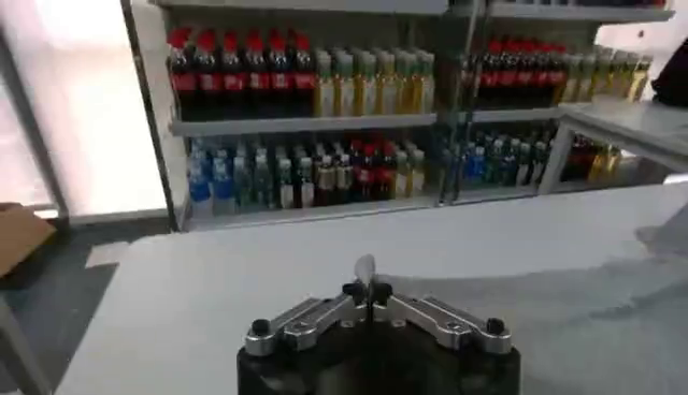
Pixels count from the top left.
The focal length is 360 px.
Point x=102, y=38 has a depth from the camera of 140 centimeters.
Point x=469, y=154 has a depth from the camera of 142 centimeters.
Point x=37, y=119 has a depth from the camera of 148 centimeters.
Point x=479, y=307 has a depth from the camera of 36 centimeters.
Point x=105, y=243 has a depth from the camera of 163 centimeters.
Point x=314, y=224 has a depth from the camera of 48 centimeters.
